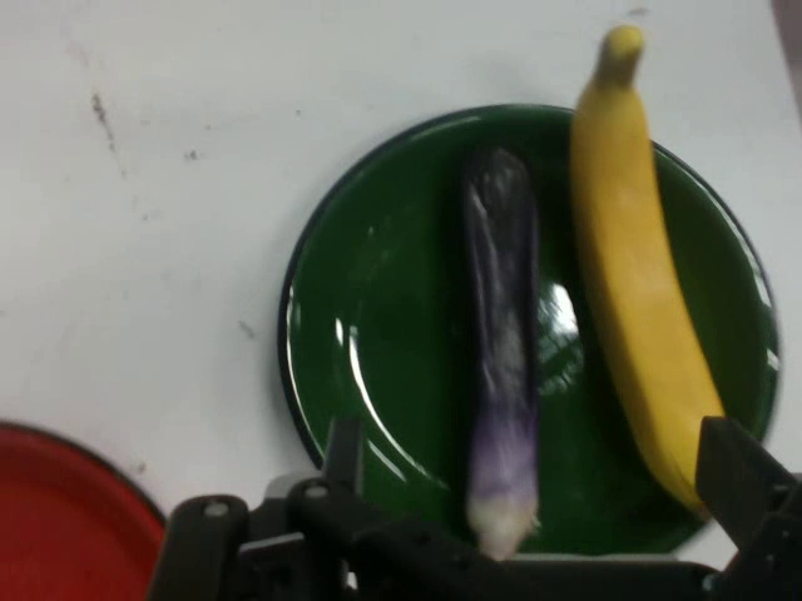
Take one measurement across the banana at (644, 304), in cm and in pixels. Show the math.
Physical span ≈ 18.9 cm
Endpoints: (594, 72), (688, 507)
Apparent span = √((688 - 594)² + (507 - 72)²) = 445 px
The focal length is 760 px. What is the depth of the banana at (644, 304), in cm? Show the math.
Distance from the camera = focal length × physical span / apparent span = 760 × 18.9 / 445 = 32.3 cm
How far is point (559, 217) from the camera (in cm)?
38.3
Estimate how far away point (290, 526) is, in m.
0.13
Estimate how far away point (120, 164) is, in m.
0.41
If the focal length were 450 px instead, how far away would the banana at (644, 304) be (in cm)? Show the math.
Distance from the camera = focal length × physical span / apparent span = 450 × 18.9 / 445 = 19.1 cm
